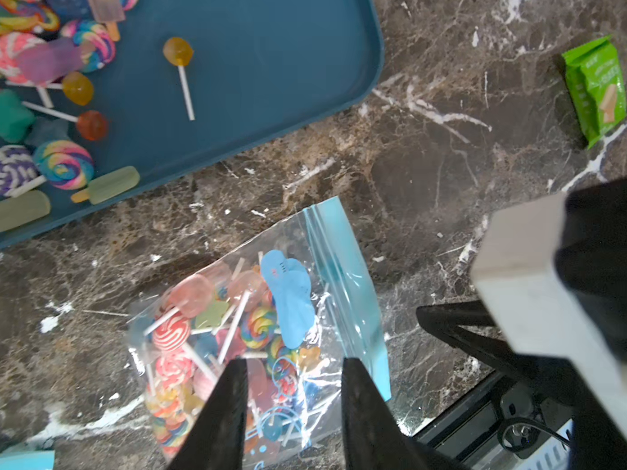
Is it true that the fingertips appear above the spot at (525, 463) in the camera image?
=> Yes.
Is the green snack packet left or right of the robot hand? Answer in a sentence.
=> In this image, the green snack packet sits on the gripper's right.
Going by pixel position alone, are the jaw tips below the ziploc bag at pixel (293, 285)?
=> Yes.
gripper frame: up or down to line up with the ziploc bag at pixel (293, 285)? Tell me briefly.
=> Shift down.
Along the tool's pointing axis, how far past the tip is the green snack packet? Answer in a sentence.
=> The fingertips would come level with the green snack packet after a forward move of 20.9 cm.
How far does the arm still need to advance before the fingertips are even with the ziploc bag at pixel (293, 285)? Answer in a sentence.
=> Only counting the approach direction, the ziploc bag at pixel (293, 285) is forward of the fingertip plane by 8.1 cm.
